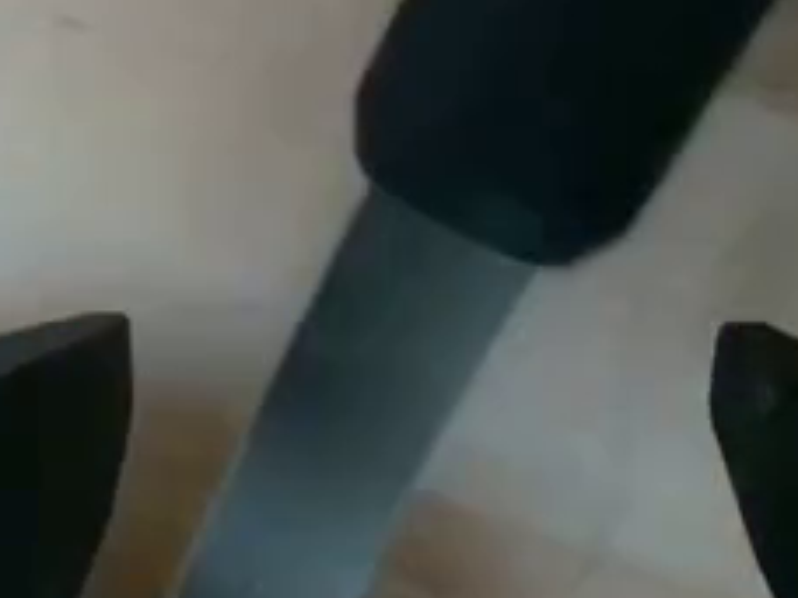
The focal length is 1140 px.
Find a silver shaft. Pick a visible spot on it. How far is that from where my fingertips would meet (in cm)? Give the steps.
Where the fingertips would meet: pixel (430, 367), depth ≈ 10.9 cm
Silver shaft: pixel (407, 312), depth ≈ 11.1 cm
Ahead = object depth − fingertip depth = 11.1 − 10.9 = 0.2 cm
Right of the fingertips ≈ -0.2 cm
Down from the fingertips ≈ -0.5 cm
Distance = √(ahead² + right² + down²) = √(0.2² + (-0.2)² + (-0.5)²) = 0.6 cm
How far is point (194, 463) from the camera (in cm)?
12.7
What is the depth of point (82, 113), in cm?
11.1
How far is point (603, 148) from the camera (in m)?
0.089
